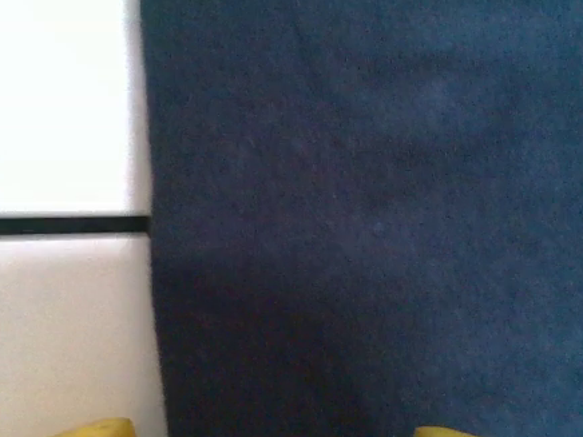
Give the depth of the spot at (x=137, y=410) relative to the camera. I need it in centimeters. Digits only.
9.0

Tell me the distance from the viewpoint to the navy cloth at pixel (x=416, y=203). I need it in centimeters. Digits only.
11.5

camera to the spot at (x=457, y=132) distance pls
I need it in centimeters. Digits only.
12.2

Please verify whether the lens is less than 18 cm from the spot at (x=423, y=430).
Yes

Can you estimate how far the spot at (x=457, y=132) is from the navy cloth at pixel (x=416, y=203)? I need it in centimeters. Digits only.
2.1

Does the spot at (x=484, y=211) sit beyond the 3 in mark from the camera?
Yes

